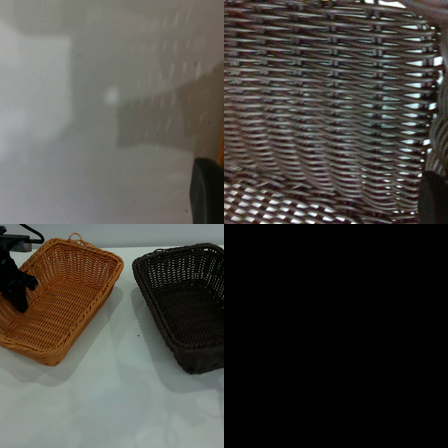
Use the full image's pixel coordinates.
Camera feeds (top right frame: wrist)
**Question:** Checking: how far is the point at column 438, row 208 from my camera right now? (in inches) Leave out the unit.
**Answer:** 3.7

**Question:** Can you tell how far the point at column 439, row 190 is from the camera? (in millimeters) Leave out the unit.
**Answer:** 104

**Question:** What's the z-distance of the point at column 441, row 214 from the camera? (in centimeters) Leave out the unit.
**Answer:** 9.0

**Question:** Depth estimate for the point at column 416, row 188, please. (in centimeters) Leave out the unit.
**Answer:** 19.9

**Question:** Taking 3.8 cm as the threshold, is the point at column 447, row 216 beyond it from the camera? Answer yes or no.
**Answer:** Yes.

